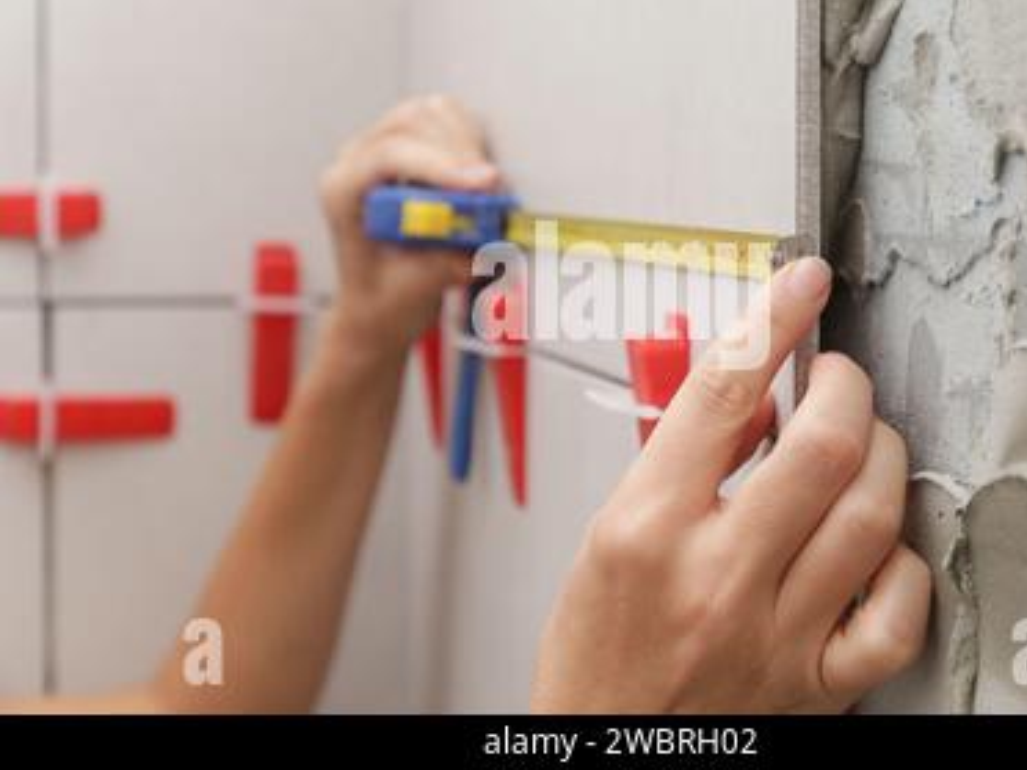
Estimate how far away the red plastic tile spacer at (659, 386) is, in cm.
65.7
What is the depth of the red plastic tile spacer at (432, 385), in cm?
114.1
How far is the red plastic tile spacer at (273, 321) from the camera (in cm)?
117.0
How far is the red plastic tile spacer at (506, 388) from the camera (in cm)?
94.0
